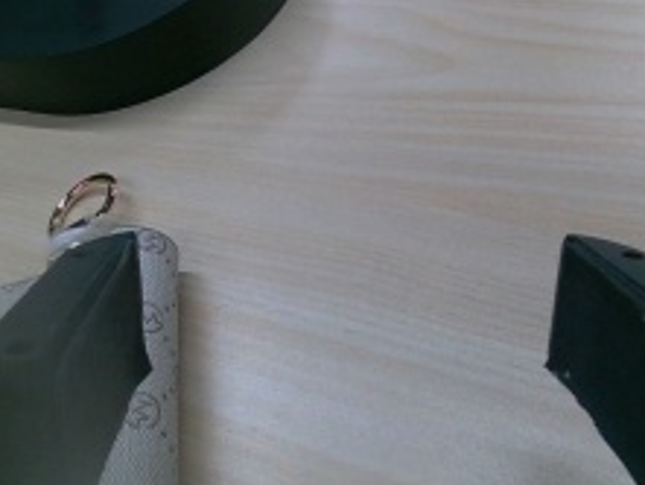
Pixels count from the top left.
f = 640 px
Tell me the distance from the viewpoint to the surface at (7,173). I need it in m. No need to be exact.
0.23 m
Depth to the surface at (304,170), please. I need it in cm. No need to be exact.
20 cm
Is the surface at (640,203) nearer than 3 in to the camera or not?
No
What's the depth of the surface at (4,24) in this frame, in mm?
294 mm
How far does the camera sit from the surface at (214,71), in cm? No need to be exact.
24 cm
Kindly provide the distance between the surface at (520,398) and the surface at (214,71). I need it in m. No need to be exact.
0.16 m
